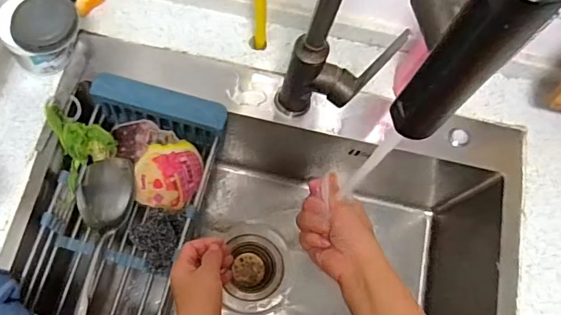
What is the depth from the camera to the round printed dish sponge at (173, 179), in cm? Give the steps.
Opposite edges: (170, 143), (170, 211)
Physical size parallel to the image plane: about 9.8 cm
Apparent size = 211 - 143 = 68 px
Focal length: about 450 px
Distance = focal length * physical size / apparent size = 450 * 9.8 / 68 = 64.9 cm
